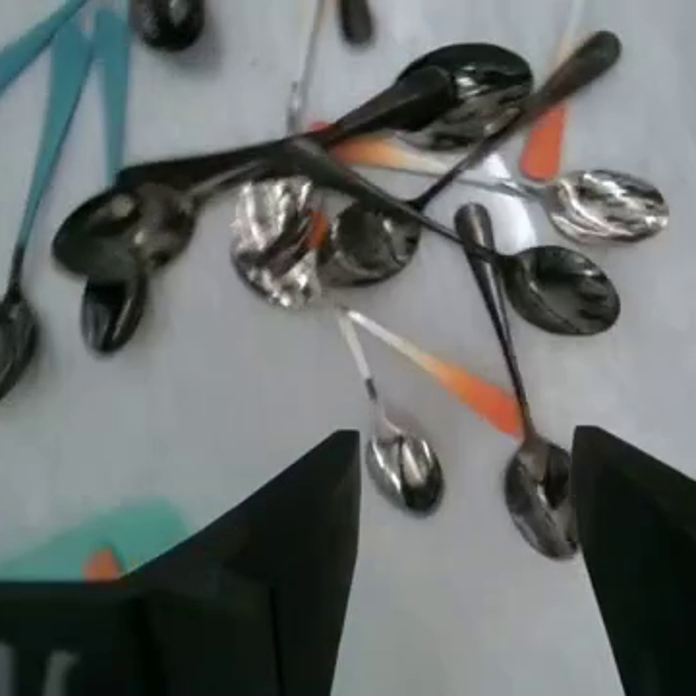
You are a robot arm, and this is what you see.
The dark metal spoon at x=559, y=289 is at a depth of 0.294 meters.
